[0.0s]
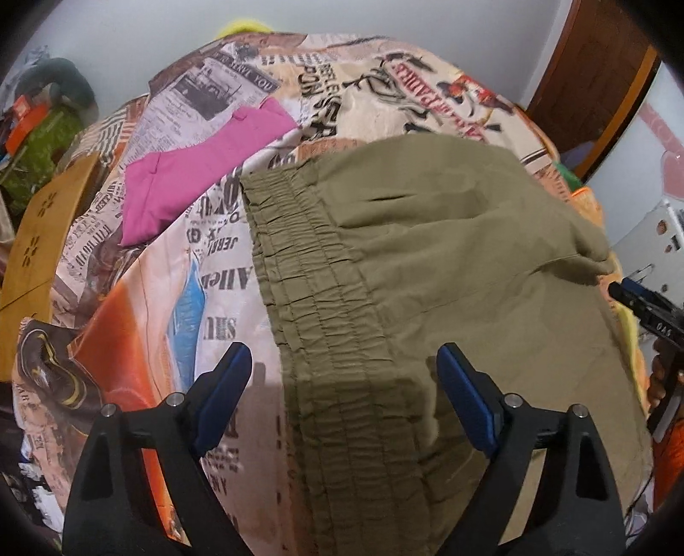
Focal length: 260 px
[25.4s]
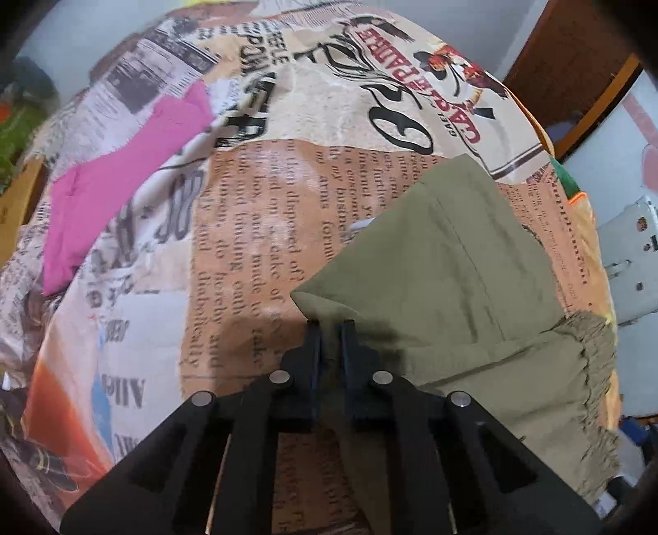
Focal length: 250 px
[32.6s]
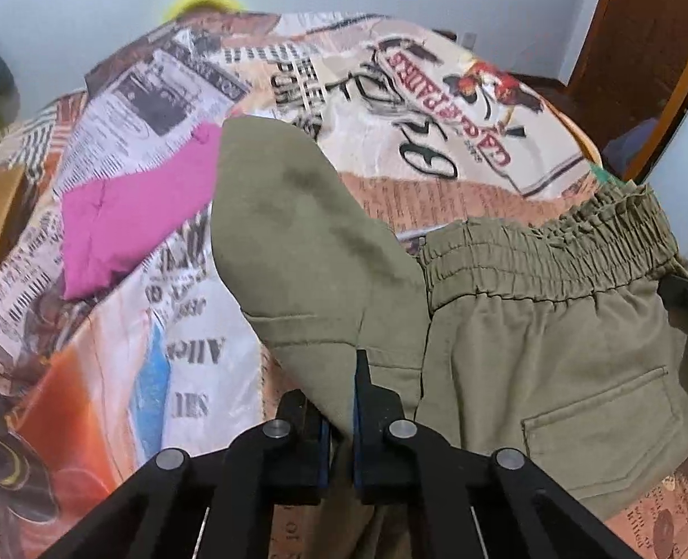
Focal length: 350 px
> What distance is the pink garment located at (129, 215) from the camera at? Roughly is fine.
Somewhere near 309 mm.
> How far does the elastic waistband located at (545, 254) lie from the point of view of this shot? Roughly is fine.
Close to 185 mm.
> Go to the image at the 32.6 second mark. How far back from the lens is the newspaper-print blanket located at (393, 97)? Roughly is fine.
I'd say 432 mm.
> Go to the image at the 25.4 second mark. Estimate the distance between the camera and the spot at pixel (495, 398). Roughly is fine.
Close to 100 mm.
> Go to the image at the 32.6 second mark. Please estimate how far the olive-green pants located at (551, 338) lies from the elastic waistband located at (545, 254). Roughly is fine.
Roughly 57 mm in a straight line.
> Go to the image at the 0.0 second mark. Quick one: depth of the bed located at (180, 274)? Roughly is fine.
I'd estimate 203 mm.
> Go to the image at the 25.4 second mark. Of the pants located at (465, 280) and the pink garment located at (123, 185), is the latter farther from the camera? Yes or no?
yes
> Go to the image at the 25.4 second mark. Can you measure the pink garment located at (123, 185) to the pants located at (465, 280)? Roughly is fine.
My estimate is 271 mm.
